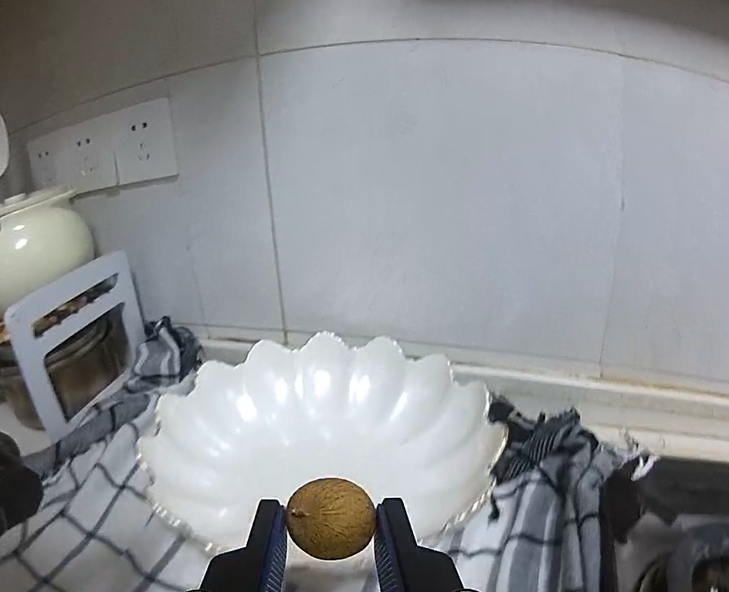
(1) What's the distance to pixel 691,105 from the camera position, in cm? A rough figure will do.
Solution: 33
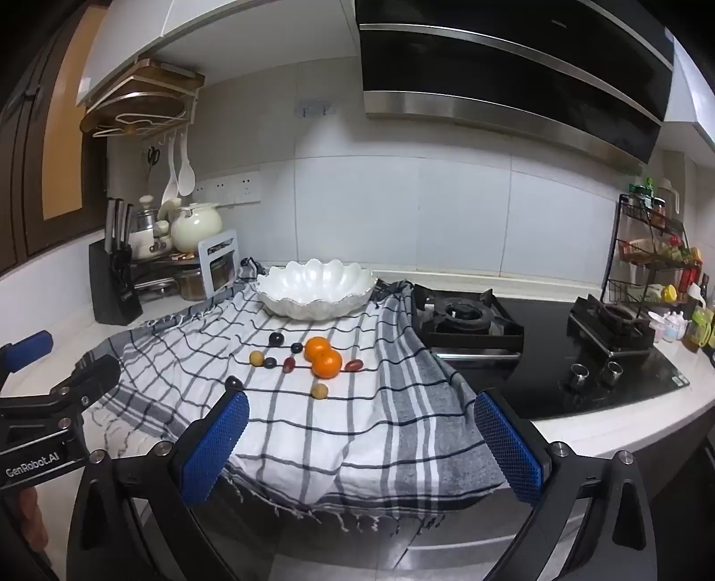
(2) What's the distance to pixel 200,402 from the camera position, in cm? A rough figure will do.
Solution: 34
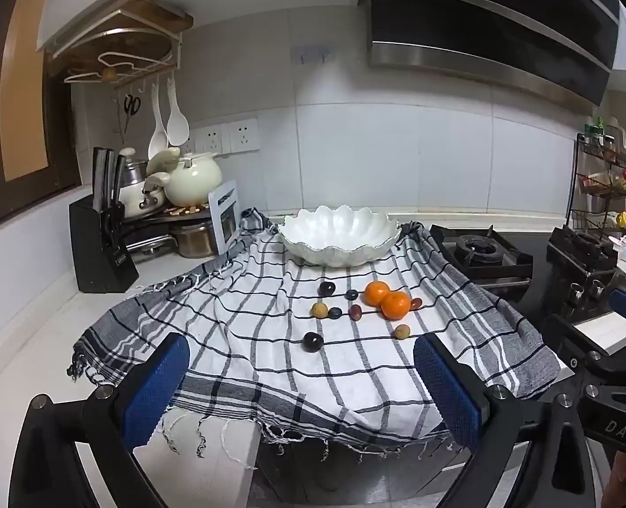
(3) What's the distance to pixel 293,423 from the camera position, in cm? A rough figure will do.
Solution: 28
